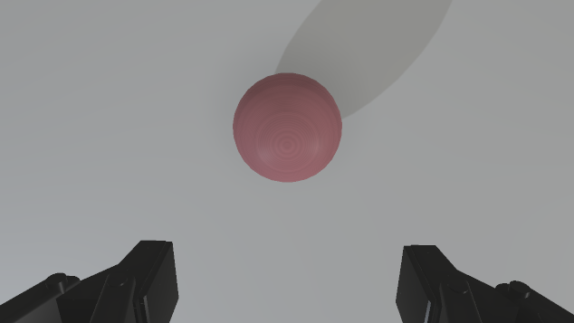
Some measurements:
camera depth of point (x=428, y=192) (mm) = 319
depth of the ball at pixel (x=287, y=127) (mm) = 226
point (x=209, y=188) z distance from camera (mm) = 319
shallower of point (x=424, y=209) and point (x=90, y=22) = point (x=90, y=22)
distance camera to point (x=416, y=81) (mm) = 286
measured depth of point (x=155, y=117) (mm) = 297
lens-to-point (x=115, y=145) distance (mm) = 306
